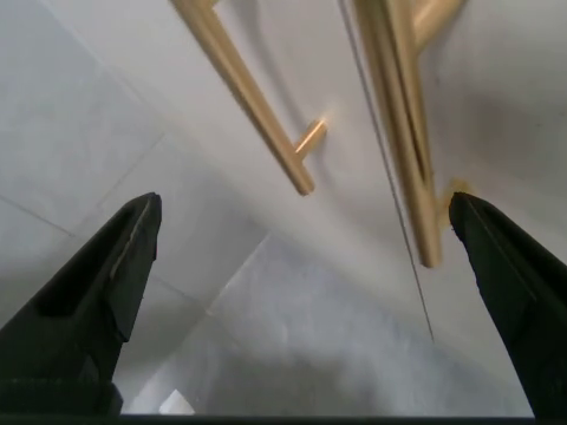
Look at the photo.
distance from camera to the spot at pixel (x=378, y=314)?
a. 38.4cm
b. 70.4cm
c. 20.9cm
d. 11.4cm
b
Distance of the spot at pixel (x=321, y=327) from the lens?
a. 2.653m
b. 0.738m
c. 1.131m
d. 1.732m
b
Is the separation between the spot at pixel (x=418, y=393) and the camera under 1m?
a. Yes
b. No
a
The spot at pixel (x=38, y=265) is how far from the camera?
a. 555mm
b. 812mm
a
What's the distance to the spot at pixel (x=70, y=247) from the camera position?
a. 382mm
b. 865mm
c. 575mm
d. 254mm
c
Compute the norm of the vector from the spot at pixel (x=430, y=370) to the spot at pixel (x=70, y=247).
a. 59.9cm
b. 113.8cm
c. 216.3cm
a
